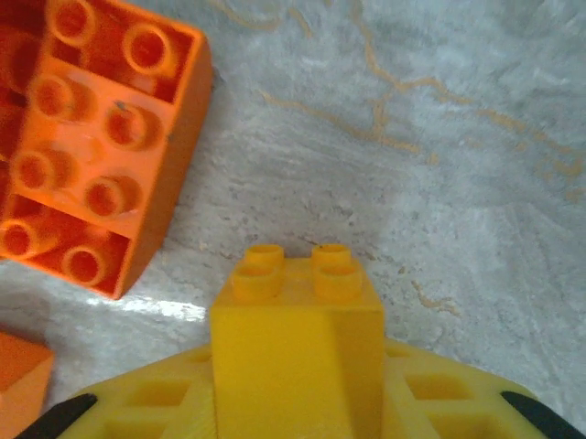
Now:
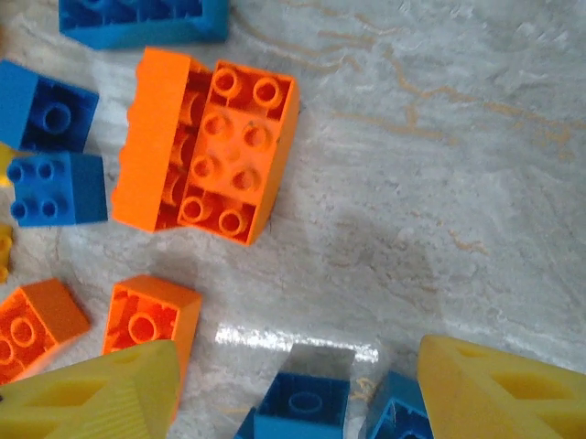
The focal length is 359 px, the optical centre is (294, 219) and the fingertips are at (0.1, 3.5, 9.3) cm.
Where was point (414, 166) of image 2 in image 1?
[376, 189]
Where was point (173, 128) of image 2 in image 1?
out of view
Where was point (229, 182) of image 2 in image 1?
[81, 199]
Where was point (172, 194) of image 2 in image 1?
out of view
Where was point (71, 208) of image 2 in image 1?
out of view
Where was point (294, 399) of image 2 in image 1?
out of view
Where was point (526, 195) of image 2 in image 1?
[517, 243]
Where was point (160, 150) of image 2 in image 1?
out of view
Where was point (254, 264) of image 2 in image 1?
[136, 309]
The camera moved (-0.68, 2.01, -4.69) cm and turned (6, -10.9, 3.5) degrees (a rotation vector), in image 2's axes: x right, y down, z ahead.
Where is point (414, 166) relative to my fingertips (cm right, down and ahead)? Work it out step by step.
In image 1: (376, 189)
Lens distortion: small
Corrected for the turn = (376, 189) rotated by (-6, 10.9, -3.5) degrees = (451, 219)
Parallax in y = 219 - 166 = 53 px
Pixels from centre = 219 - 219 = 0 px
Depth = (focal length * move down - pixels from centre * move ahead) / parallax = (359 * 2.01 - 0 * (-4.69)) / 53 = (721.59 - 0) / 53 = 721.59 / 53 = 13.6 cm
Right of the camera = (x - centre x) * depth / focal length = (414 - 294) * 13.6 / 359 = 4.5 cm
Down from the camera = (y - centre y) * depth / focal length = (166 - 219) * 13.6 / 359 = -2.0 cm
Offset = (right, down, depth) - fingertips = (4.5, -2.0, 13.6) - (0.1, 3.5, 9.3) = (4.4, -5.5, 4.3) cm
Between the fingers? no
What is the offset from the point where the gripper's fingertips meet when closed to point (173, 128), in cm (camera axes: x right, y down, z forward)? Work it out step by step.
In image 1: out of view, so can't triangulate
Estimated depth ~ 12.4 cm
Right of the camera = (x - centre x) * depth / focal length = (173 - 294) * 12.4 / 359 = -4.2 cm
Down from the camera = (y - centre y) * depth / focal length = (128 - 219) * 12.4 / 359 = -3.1 cm
Offset = (right, down, depth) - fingertips = (-4.2, -3.1, 12.4) - (0.1, 3.5, 9.3) = (-4.3, -6.6, 3.1) cm
Between the fingers? no
